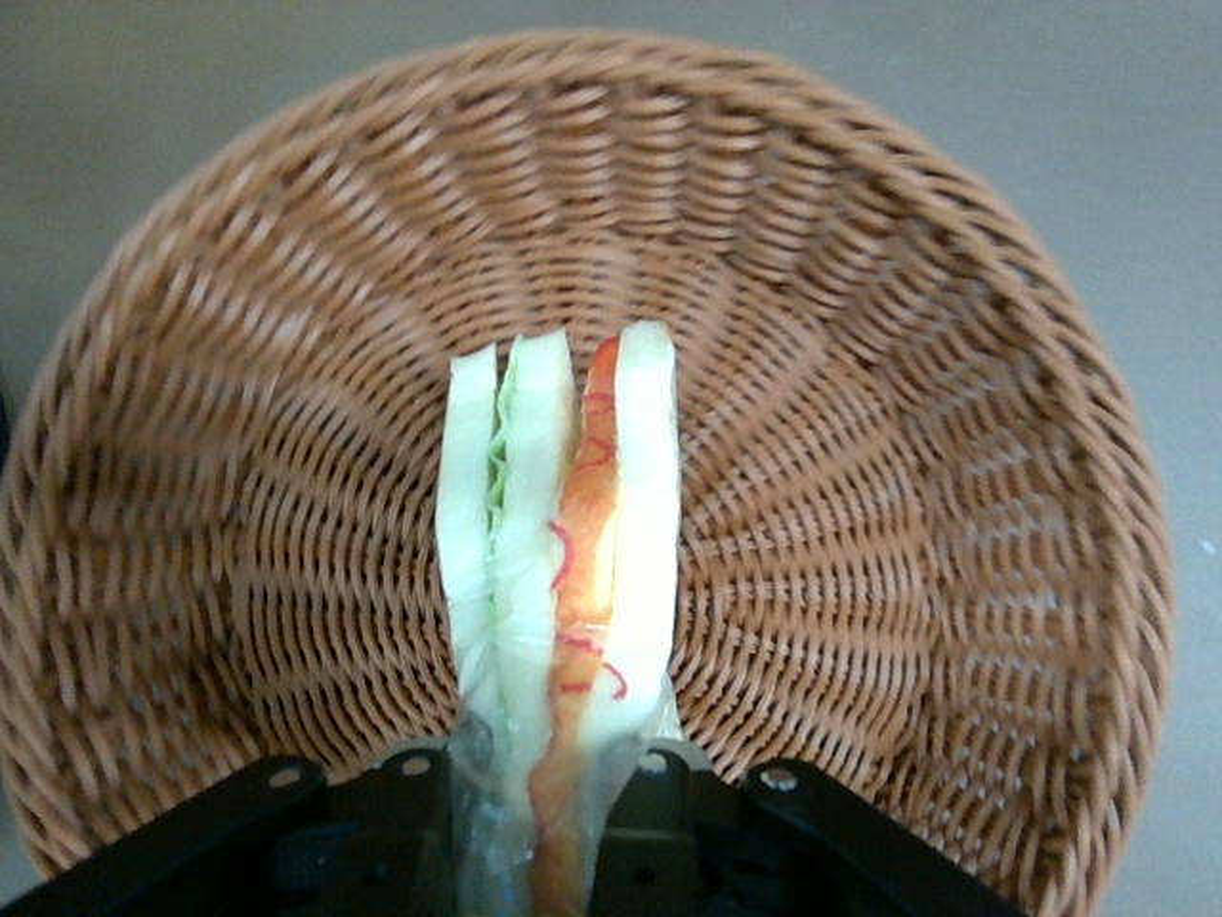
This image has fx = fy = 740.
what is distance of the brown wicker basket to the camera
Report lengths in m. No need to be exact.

Its depth is about 0.22 m.

